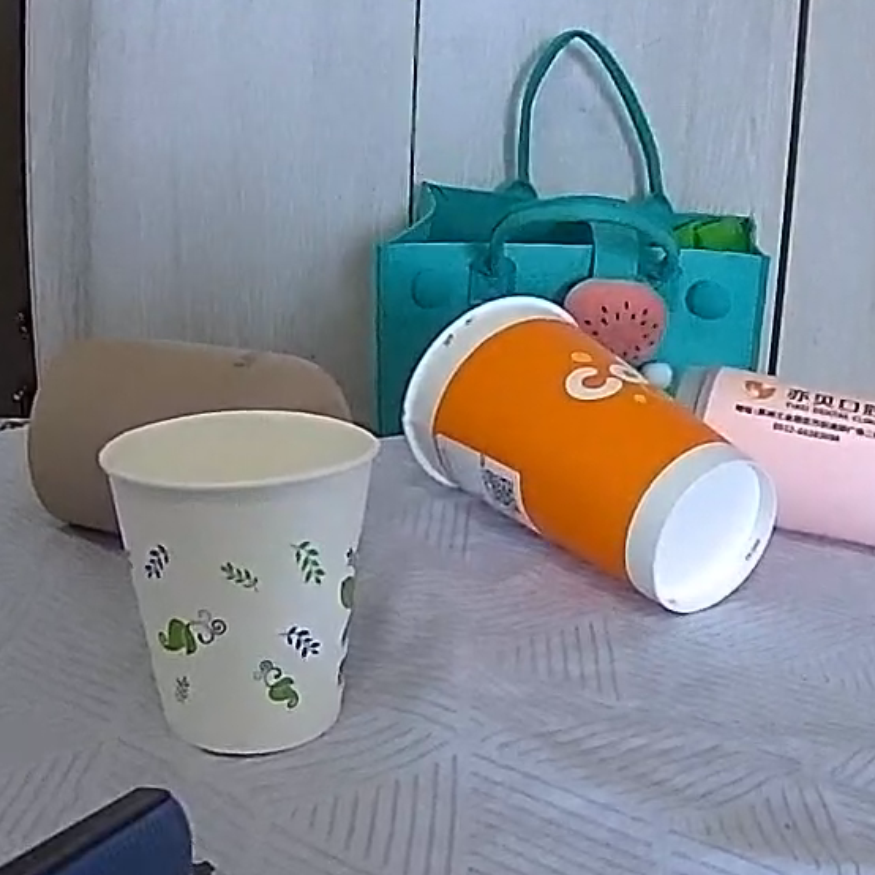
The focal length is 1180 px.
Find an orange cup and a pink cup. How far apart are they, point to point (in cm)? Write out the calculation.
Orange cup: pixel (588, 454), depth ≈ 40.6 cm
Pink cup: pixel (841, 466), depth ≈ 44.6 cm
Difference in the image plane ≈ 9.9 cm
Depth difference = 44.6 − 40.6 = 4.0 cm
Total distance = √(difference in the image plane² + depth difference²) = √(9.9² + 4.0²) = 10.7 cm
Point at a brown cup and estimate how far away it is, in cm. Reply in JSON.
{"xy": [179, 381], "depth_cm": 39.1}
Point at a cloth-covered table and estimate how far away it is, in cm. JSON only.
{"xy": [675, 774], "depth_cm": 32.0}
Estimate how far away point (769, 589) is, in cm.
43.1
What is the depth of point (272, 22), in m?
0.929
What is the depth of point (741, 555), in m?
0.415
